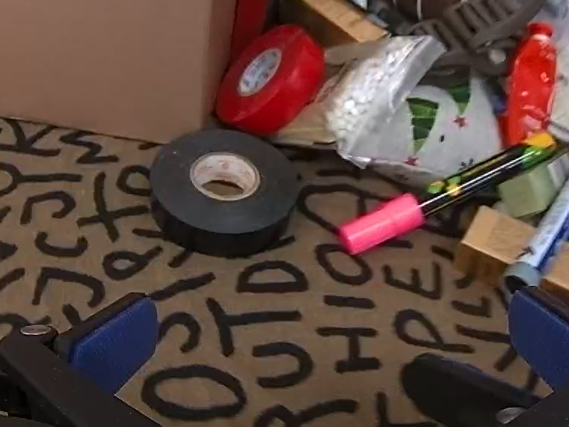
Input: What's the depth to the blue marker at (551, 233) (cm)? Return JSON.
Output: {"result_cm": 26.9}
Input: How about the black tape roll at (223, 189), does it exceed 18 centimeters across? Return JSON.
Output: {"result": false}
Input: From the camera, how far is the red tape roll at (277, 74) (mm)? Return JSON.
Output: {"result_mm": 326}
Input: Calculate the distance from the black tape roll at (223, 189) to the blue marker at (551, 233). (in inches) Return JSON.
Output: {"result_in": 6.9}
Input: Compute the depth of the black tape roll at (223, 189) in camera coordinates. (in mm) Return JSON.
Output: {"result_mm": 298}
